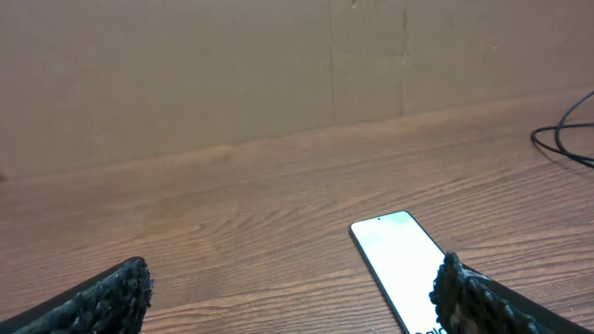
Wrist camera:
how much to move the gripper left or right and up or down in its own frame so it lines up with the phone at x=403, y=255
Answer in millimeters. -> Right by 107 millimeters, down by 142 millimeters
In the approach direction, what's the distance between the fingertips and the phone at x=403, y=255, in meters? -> 0.164 meters
